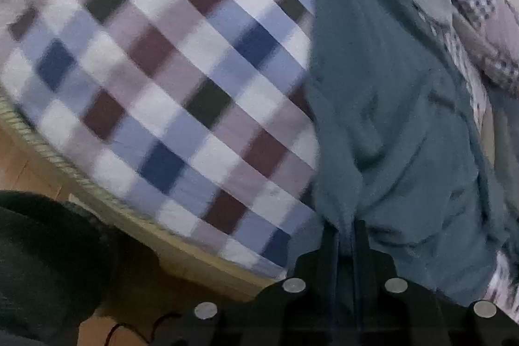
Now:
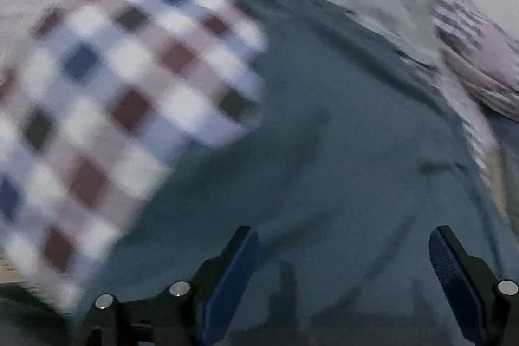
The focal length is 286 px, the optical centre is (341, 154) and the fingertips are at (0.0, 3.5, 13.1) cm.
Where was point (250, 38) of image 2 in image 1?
out of view
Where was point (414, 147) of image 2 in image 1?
[425, 81]
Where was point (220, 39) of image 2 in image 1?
out of view
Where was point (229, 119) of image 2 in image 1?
[289, 17]
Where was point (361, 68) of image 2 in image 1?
[386, 9]
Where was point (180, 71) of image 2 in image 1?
out of view
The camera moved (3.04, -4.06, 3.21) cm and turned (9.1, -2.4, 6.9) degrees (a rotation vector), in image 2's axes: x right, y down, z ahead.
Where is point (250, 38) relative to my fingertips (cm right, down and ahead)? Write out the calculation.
Match in image 1: out of view, so can't triangulate
Depth ≈ 20.9 cm
Right of the camera ≈ -7.3 cm
Down from the camera ≈ -9.4 cm
Offset = (right, down, depth) − fingertips = (-7.3, -9.4, 20.9) − (0.0, 3.5, 13.1) = (-7.3, -12.9, 7.8) cm
If I closed now, would that point be between the fingertips? no
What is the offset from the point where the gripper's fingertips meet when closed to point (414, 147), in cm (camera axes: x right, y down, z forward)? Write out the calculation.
Match in image 1: (425, 81)
Lens distortion: too large to triangulate
Depth ≈ 28.5 cm
Right of the camera ≈ 7.4 cm
Down from the camera ≈ -0.8 cm
Offset = (right, down, depth) − fingertips = (7.4, -0.8, 28.5) − (0.0, 3.5, 13.1) = (7.4, -4.3, 15.4) cm
If I closed now, would that point be between the fingertips? no
